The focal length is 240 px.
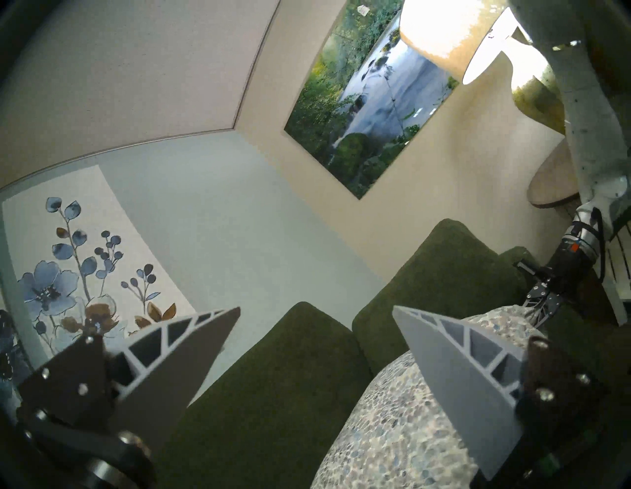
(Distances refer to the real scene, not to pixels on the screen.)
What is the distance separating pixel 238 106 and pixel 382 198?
1.43 metres

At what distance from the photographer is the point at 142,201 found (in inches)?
47.65

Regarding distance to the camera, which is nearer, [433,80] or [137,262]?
[137,262]

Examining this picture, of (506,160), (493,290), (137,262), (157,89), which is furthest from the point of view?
(157,89)

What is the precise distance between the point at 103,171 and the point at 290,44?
1445mm

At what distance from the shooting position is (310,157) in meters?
1.77

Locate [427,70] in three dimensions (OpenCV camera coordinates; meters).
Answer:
(0.601, -0.936, 1.132)

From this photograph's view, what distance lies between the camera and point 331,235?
1868mm

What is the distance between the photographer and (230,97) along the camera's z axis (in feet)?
5.81

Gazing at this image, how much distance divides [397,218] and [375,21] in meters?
1.20

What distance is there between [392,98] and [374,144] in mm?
287

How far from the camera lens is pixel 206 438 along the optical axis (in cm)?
52.1

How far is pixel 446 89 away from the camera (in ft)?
3.71

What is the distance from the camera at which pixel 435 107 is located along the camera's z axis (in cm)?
120.1

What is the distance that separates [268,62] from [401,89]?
1.02m

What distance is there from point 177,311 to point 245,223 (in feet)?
2.23

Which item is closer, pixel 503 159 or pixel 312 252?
pixel 503 159

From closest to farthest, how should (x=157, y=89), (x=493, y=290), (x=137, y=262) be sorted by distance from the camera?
(x=493, y=290)
(x=137, y=262)
(x=157, y=89)

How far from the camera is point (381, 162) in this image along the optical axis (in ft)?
4.94

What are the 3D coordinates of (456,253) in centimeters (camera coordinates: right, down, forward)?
(34.1, 1.9, 55.5)

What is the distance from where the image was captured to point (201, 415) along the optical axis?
56.9 centimetres

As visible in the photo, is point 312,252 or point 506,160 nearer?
point 506,160

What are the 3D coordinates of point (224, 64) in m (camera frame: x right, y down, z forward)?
(-0.634, -1.266, 1.489)
